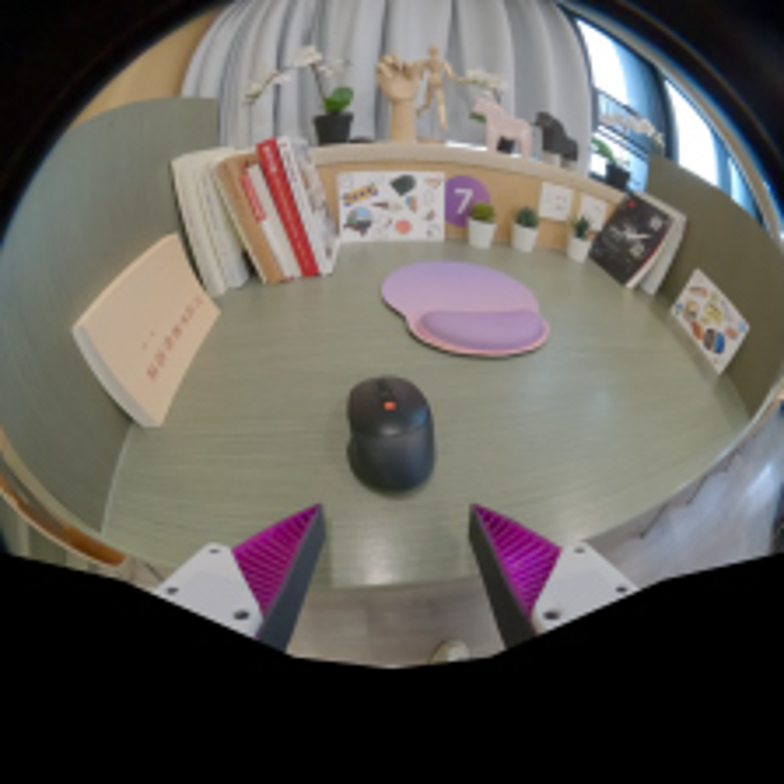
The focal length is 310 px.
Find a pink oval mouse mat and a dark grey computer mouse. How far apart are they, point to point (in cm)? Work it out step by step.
Pink oval mouse mat: pixel (467, 302), depth ≈ 39.6 cm
Dark grey computer mouse: pixel (386, 435), depth ≈ 21.1 cm
Offset across the image ≈ 18.4 cm
Depth offset = 39.6 - 21.1 = 18.5 cm
Distance = √(offset across the image² + depth offset²) = √(18.4² + 18.5²) = 26.1 cm
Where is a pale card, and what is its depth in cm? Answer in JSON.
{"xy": [152, 323], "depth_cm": 25.9}
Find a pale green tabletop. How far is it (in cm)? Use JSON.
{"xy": [579, 421], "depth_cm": 26.5}
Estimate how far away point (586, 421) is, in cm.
26.5
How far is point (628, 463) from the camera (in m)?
0.23
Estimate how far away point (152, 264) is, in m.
0.25
